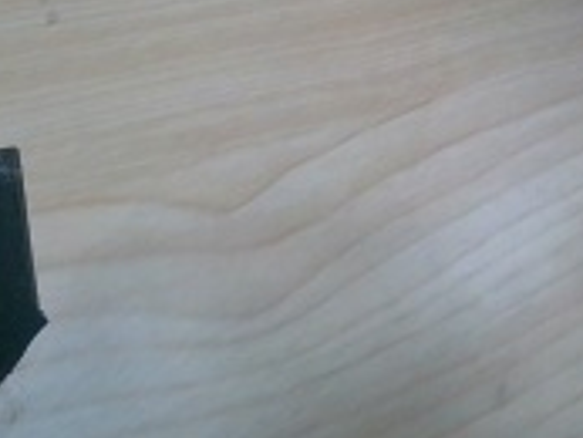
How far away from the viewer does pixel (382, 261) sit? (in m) 0.155 m
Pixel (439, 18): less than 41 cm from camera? Yes
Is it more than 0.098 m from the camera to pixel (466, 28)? Yes
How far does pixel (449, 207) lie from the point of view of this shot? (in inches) 6.4 in
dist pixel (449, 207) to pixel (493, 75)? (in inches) 1.7 in
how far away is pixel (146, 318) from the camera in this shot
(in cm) 14.6 cm
